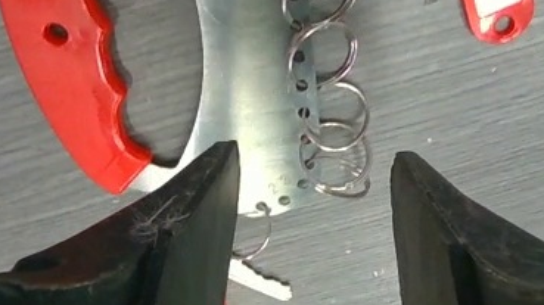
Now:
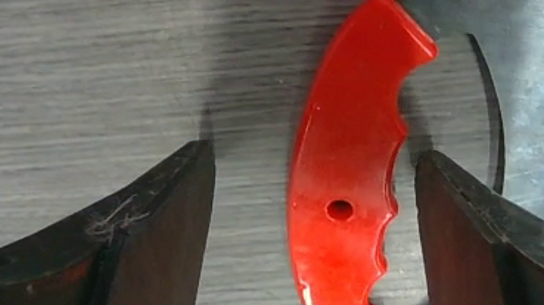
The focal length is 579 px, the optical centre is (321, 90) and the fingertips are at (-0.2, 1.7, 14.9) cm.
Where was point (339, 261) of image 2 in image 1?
[77, 90]
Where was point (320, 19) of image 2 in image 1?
out of view
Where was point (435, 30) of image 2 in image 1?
out of view
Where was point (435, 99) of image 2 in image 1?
out of view
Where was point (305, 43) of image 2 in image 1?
out of view
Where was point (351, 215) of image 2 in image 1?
[68, 38]
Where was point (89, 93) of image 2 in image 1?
out of view
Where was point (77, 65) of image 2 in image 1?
out of view
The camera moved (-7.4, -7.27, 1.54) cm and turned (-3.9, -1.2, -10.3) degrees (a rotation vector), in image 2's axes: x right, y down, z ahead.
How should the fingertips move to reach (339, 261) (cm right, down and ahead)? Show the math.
Same point in image 1: (77, 90)
Lens distortion: small
Corrected for the turn = (77, 90) rotated by (3.9, 1.2, 10.3) degrees = (97, 8)
Shift in y = 8 - 261 = -253 px
Pixels from centre = 8 - 90 = -82 px
Depth = (focal length * move down - pixels from centre * move ahead) / shift = (579 * (-7.27) - (-82) * 1.54) / (-253) = (-4209.33 - (-126.28)) / (-253) = -4083.05 / (-253) = 16.1 cm
Right of the camera = (x - centre x) * depth / focal length = (339 - 321) * 16.1 / 579 = 0.5 cm
Down from the camera = (y - centre y) * depth / focal length = (261 - 90) * 16.1 / 579 = 4.8 cm
From the fingertips = (right, down, depth) - fingertips = (0.5, 4.8, 16.1) - (-0.2, 1.7, 14.9) = (0.7, 3.1, 1.2) cm
If I closed now, would that point be between the fingertips? no
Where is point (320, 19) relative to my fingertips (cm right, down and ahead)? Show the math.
Same point in image 1: out of view, so can't triangulate
Depth by eye ≈ 13.2 cm
Right of the camera = (x - centre x) * depth / focal length = (320 - 321) * 13.2 / 579 = 0.0 cm
Down from the camera = (y - centre y) * depth / focal length = (19 - 90) * 13.2 / 579 = -1.6 cm
From the fingertips = (right, down, depth) - fingertips = (0.0, -1.6, 13.2) - (-0.2, 1.7, 14.9) = (0.2, -3.3, -1.7) cm
If I closed now, would that point be between the fingertips? no
